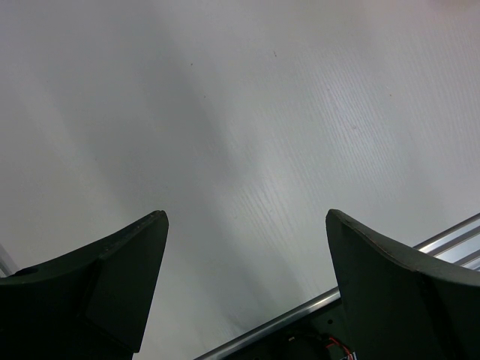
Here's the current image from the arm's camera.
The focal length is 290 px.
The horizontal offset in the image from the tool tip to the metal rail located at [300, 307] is 6.7 centimeters right.
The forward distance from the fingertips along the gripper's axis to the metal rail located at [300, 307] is 2.8 centimeters.
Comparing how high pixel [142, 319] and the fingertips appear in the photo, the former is lower.
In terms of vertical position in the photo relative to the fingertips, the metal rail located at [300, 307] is further down.
